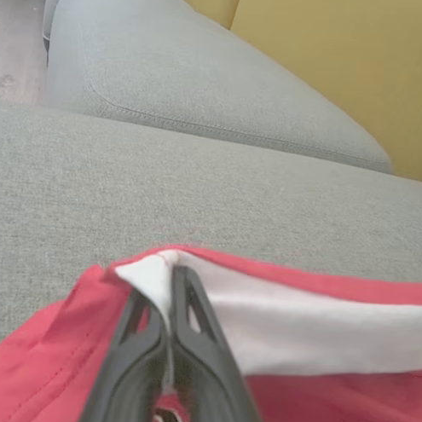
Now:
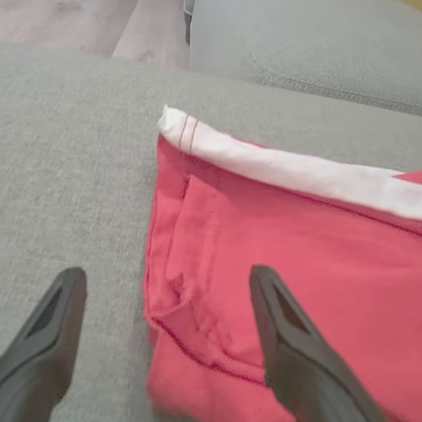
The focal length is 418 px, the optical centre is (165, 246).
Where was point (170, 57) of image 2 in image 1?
[31, 82]
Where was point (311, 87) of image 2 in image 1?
[146, 116]
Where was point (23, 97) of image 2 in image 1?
out of view
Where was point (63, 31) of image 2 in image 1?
out of view
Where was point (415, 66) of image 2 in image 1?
[239, 96]
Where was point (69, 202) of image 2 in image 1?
out of view
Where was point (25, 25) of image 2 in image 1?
out of view
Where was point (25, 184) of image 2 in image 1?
out of view
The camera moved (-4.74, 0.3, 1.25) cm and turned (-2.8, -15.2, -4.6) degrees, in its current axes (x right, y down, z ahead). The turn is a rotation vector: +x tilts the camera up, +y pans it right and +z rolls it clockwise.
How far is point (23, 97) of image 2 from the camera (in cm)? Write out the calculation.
Same point in image 1: out of view, so can't triangulate
Depth ≈ 24.8 cm
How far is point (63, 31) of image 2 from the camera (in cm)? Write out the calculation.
Same point in image 1: out of view, so can't triangulate
Depth ≈ 150.3 cm
